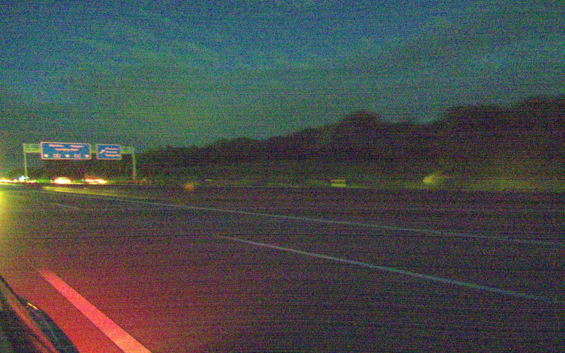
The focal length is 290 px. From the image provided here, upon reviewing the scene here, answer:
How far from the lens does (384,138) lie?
36915 mm

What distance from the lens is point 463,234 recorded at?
7075 mm

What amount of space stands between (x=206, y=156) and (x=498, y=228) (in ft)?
225

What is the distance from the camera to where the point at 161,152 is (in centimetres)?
7858

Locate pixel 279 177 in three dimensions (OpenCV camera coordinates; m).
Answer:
(0.27, 0.28, 41.64)

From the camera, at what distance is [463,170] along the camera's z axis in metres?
27.5

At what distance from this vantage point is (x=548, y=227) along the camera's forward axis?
7.15 metres

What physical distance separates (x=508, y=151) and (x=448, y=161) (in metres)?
4.86

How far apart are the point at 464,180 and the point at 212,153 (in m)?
53.8

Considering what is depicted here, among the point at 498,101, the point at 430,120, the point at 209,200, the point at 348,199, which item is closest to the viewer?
the point at 348,199

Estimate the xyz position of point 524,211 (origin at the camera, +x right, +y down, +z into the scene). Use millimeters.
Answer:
(6333, 906, 7546)

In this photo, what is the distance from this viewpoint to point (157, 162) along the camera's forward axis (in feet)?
252

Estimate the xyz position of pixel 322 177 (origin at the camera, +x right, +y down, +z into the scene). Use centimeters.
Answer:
(567, 21, 3705)

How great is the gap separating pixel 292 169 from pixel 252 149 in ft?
63.7

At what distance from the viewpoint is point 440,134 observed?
31.0 m

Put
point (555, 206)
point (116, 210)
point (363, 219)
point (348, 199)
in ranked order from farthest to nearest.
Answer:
point (116, 210) > point (348, 199) > point (363, 219) > point (555, 206)

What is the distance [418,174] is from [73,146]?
233 ft

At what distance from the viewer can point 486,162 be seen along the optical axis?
27191 millimetres

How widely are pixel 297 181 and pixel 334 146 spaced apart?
728 centimetres

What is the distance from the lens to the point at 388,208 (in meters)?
9.82

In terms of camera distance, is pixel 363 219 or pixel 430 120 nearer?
pixel 363 219

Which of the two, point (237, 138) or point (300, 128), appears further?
point (237, 138)

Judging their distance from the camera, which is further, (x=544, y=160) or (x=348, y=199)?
(x=544, y=160)
